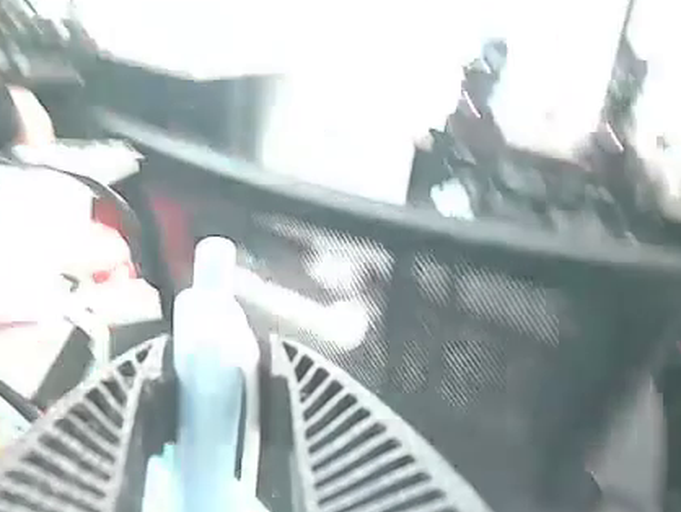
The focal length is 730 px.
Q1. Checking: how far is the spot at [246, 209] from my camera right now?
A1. 584 millimeters

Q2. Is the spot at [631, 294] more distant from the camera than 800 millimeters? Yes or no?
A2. No

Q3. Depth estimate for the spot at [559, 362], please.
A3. 542 millimeters

